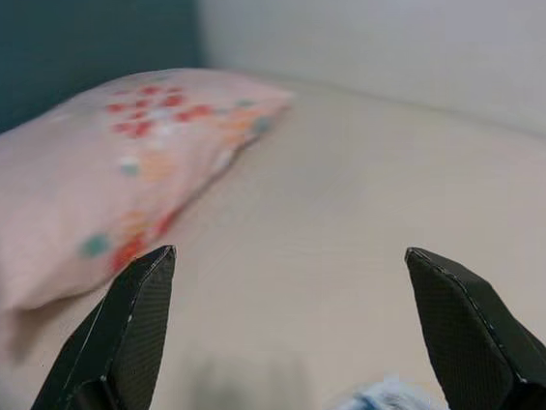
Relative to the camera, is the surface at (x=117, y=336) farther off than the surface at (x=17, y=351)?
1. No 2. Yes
1
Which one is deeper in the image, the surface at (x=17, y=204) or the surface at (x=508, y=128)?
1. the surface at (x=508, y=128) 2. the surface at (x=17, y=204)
1
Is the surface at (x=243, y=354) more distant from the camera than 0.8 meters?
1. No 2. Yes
1
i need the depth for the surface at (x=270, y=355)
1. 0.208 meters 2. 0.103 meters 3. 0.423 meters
3
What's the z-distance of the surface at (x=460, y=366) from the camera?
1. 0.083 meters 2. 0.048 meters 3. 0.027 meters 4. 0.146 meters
1
